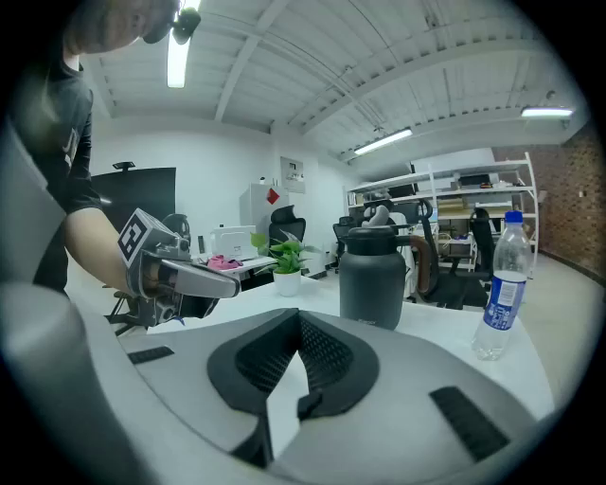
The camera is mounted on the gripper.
camera-to-spot at 392,220 distance (inches): 46
the spot at 260,304 compared to the spot at 327,277, nearer: spot at 260,304
the spot at 425,222 observed depth (inches): 35
